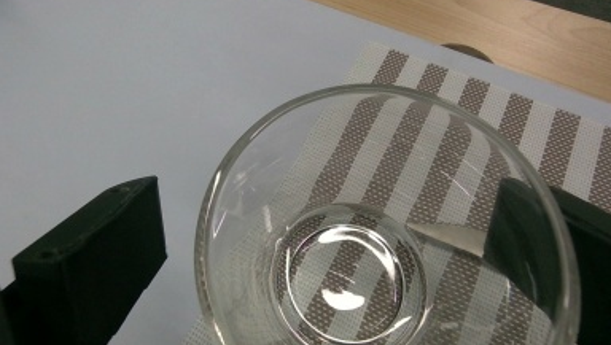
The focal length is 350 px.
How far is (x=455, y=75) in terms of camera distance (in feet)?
0.616

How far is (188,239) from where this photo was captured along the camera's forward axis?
0.156 meters

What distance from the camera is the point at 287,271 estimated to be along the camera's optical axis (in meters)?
0.148

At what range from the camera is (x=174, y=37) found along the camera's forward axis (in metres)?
0.208

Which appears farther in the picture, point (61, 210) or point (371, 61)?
point (371, 61)

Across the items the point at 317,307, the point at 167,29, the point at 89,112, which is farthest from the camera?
the point at 167,29

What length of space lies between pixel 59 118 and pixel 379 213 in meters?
0.178

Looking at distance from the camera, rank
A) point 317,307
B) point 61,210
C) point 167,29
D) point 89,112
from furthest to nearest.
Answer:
point 167,29 → point 89,112 → point 61,210 → point 317,307

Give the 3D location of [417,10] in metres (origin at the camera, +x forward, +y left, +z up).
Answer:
(0.239, -0.078, 0.113)

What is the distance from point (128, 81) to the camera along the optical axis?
195 millimetres

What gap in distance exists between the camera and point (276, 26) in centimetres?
20.8

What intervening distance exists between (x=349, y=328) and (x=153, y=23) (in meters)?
0.207

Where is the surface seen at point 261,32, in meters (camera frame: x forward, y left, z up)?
(0.206, 0.026, 0.085)

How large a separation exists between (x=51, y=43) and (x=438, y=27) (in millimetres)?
250

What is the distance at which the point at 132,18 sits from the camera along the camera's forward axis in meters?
0.216

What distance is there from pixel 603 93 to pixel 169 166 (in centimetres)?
25.3

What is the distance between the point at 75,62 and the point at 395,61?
0.189 metres

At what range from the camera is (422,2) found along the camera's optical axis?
0.242 meters

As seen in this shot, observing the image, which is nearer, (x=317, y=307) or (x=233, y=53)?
(x=317, y=307)

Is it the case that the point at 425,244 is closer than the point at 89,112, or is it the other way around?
the point at 425,244

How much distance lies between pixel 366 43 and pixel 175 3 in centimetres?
12.6

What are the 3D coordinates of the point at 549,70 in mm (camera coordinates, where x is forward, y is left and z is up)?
(215, -152, 63)

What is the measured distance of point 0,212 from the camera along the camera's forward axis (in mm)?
165
